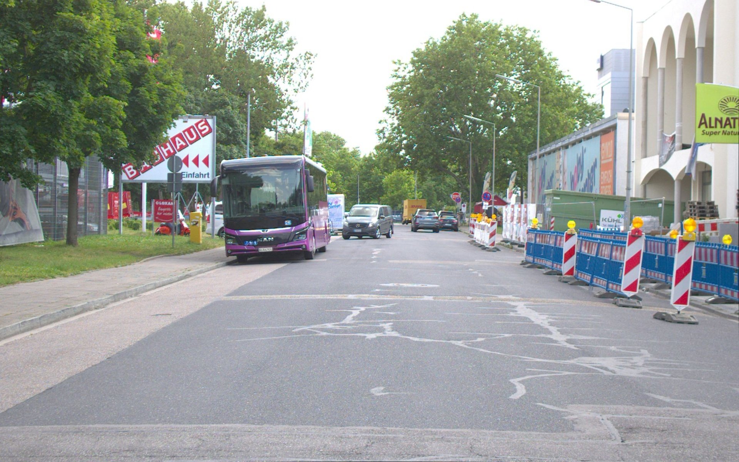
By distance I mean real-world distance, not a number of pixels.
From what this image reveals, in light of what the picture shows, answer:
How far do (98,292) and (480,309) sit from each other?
712cm

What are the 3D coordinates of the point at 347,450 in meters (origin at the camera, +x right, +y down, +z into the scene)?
(-0.12, 1.43, 8.46)

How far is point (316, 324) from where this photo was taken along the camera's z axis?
1723 centimetres

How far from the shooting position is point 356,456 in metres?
8.22

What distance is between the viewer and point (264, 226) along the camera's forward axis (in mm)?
39083

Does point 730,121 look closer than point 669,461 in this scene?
No

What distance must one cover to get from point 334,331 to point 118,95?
19387 mm

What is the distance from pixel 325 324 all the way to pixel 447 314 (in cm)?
239

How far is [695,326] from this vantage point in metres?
19.3

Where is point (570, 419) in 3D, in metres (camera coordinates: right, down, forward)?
(1.53, 1.44, 9.94)

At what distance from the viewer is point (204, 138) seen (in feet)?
191

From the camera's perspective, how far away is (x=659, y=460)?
8315 mm

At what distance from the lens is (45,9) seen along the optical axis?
102 ft

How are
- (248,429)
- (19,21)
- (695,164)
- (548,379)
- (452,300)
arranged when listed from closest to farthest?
1. (248,429)
2. (548,379)
3. (452,300)
4. (19,21)
5. (695,164)

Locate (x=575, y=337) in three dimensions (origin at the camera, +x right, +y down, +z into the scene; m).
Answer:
(2.57, 1.36, 16.26)

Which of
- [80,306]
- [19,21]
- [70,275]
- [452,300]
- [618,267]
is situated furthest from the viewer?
[19,21]

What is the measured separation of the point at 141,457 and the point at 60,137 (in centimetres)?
2540

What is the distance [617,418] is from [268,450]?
3.01 meters

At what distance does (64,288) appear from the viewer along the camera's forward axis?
77.4ft

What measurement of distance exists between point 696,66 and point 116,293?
173ft

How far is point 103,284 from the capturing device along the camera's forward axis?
25.3 meters

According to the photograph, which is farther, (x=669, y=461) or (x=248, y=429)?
(x=248, y=429)

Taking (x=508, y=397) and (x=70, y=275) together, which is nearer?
(x=508, y=397)
